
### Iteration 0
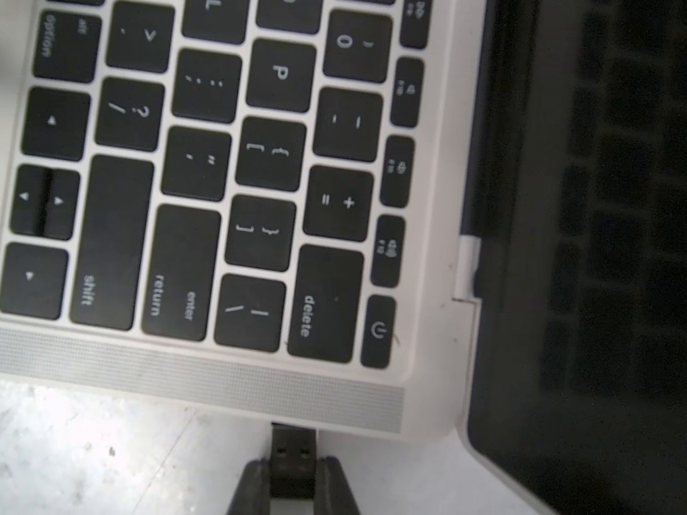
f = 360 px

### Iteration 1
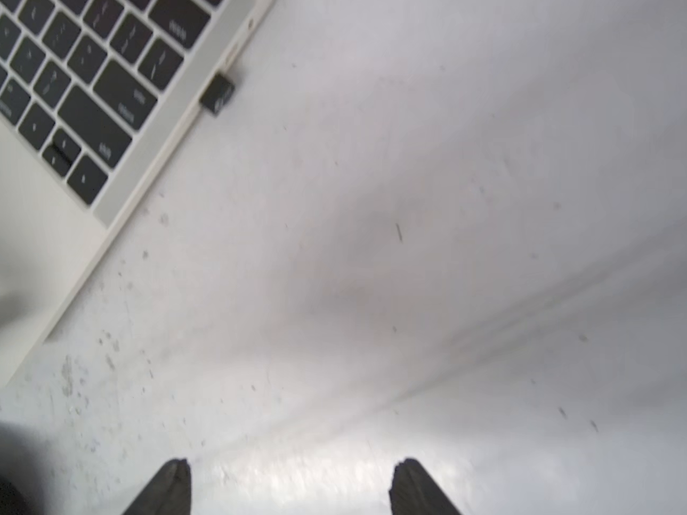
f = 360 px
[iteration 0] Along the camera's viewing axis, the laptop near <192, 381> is 8.4 cm out.
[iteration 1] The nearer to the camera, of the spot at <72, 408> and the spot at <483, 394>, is the spot at <483, 394>.
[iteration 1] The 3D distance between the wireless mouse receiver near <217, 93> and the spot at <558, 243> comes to 13.6 cm.
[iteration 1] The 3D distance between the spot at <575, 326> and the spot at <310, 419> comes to 9.8 cm.
